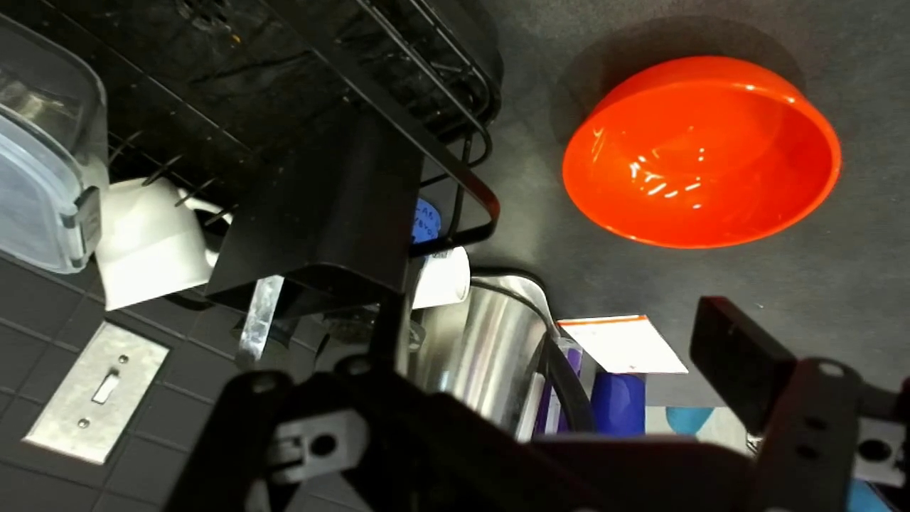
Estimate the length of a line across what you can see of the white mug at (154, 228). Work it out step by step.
Real size ~ 9.5 cm
Edge pixels: (144, 177), (167, 294)
Size in pixels = sqrt((167 - 144)**2 + (294 - 177)**2) = 119 px
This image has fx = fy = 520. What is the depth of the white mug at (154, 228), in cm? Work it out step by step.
Depth = focal length * real size / size in pixels = 520 * 9.5 / 119 = 41.5 cm
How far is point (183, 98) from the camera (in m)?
0.375
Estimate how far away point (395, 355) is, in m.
0.125
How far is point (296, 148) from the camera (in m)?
0.327
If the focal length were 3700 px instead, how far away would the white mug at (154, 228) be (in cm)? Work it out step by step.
Depth = focal length * real size / size in pixels = 3700 * 9.5 / 119 = 295.4 cm
